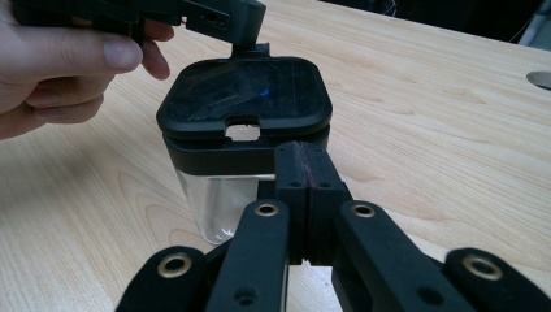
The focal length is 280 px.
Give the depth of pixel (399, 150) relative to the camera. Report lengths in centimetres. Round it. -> 23 centimetres.
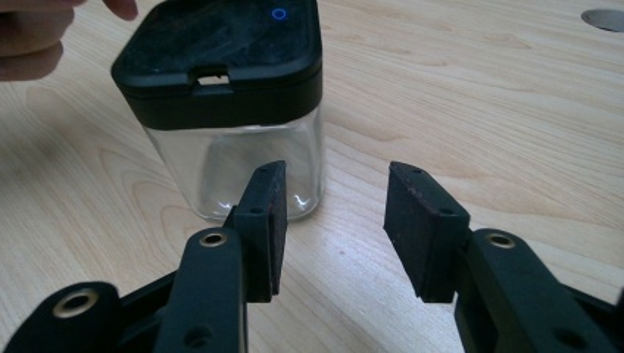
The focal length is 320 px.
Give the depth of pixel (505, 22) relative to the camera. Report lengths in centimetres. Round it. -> 29 centimetres.
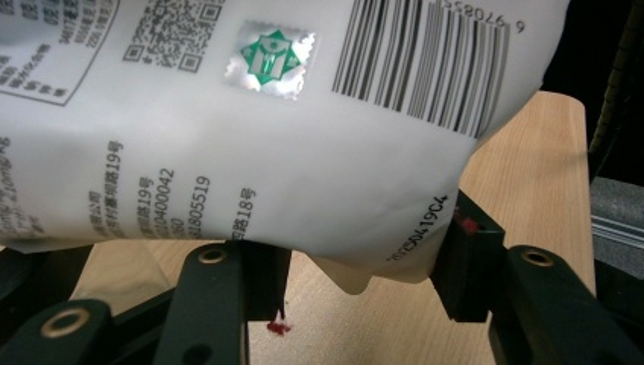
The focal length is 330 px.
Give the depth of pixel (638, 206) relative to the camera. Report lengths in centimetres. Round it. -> 112 centimetres.
